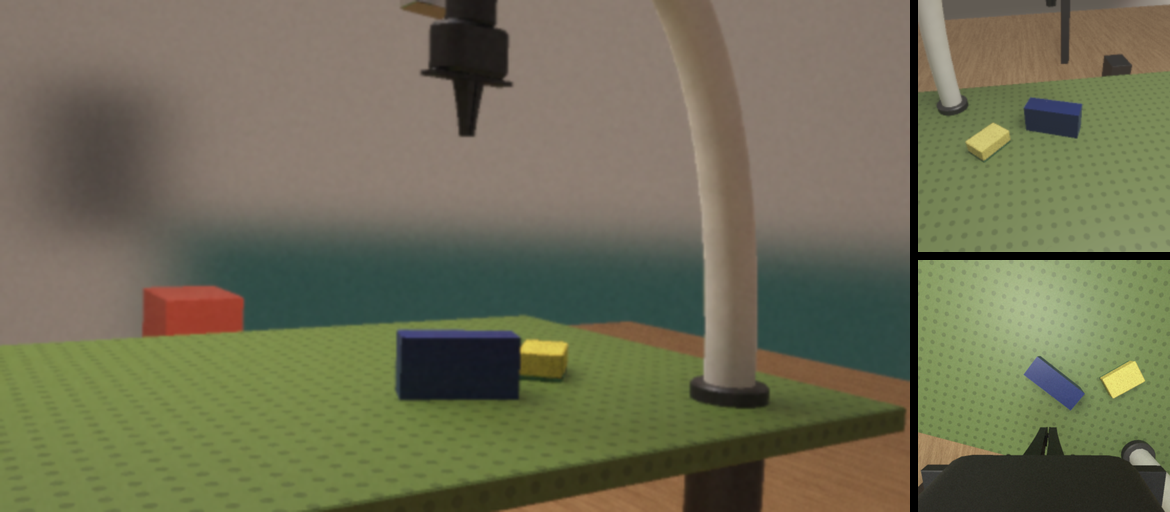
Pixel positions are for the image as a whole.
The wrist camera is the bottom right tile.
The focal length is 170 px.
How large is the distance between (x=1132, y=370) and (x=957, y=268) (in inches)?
19.09

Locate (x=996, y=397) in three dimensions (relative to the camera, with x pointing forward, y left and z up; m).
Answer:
(0.466, 0.129, -0.031)

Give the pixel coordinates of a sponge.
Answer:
(1122,378)

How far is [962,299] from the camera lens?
1.387ft

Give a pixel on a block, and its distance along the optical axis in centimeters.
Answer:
[1054, 382], 37.3 centimeters

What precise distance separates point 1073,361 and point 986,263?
311 millimetres

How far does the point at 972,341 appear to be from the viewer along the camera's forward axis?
1.448 ft

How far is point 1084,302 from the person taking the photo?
0.40 metres

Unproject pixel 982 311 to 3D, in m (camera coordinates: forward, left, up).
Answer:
(0.424, 0.152, 0.187)

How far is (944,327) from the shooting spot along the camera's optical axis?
440 mm

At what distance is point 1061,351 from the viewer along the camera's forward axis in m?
0.43

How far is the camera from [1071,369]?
43.4 centimetres

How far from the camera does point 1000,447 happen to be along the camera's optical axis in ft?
1.63

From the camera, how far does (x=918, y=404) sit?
19.24 inches

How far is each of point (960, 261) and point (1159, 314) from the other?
19.52 inches

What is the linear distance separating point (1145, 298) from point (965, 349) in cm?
46.8
